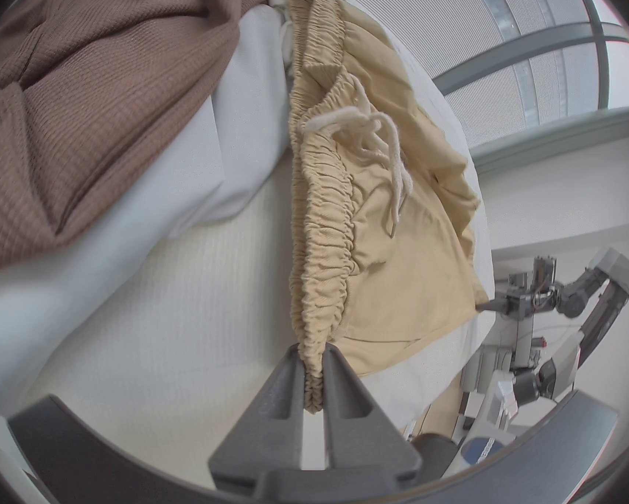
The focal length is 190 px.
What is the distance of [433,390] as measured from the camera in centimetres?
22.7

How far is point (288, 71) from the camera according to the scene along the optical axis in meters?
0.103

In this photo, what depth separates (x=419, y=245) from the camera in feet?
0.622

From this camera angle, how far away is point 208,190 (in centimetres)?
6.5

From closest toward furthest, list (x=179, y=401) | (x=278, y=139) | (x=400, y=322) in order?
(x=179, y=401)
(x=278, y=139)
(x=400, y=322)

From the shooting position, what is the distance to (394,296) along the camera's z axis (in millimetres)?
155

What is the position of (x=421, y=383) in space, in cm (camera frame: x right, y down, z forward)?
(14.0, 17.2, 19.9)

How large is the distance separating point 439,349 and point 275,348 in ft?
0.863

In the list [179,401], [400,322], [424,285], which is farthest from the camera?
[424,285]

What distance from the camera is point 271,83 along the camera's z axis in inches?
3.67

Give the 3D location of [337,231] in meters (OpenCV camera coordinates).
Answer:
(0.011, -0.010, 0.090)

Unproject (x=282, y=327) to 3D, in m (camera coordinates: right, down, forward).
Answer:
(-0.018, 0.042, 0.103)

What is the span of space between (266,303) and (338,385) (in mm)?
55

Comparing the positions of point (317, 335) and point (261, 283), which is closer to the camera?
point (317, 335)

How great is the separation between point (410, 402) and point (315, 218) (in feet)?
0.831

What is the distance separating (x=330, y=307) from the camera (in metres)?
0.084

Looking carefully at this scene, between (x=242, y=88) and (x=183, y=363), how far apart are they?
142mm

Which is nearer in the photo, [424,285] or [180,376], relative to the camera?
[180,376]

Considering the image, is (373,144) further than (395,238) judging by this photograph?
No

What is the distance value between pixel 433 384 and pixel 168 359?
0.332 meters

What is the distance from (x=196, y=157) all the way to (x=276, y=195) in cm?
5.6

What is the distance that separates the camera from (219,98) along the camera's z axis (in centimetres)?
6.9

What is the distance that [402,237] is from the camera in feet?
0.552
